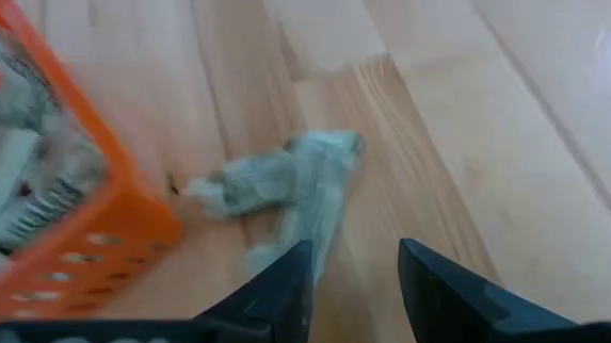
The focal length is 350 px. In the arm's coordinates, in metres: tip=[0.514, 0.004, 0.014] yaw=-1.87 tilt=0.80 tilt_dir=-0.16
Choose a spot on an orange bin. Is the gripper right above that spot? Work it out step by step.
Orange bin: pixel (123, 229)
Where the gripper would land: (361, 263)
Gap right in the image ≈ -0.061 m
Gap up in the image ≈ 0.000 m
Image right, in the arm's axes = (cos(yaw), sin(yaw)) = (cos(-1.87), sin(-1.87)) = (-0.295, -0.956)
Image up, in the arm's axes = (-sin(yaw), cos(yaw)) = (0.956, -0.295)
Move = gap right × image right + gap up × image up = -0.061 × (-0.295, -0.956) + 0.000 × (0.956, -0.295) = (0.018, 0.058) m
Target = tip + move = (0.514, 0.004) + (0.018, 0.058) = (0.532, 0.062) m
Distance to move = √(0.018² + 0.058²) = 0.061 m
Lined up (within 0.02 m)? 0.061 ≥ 0.02, so no
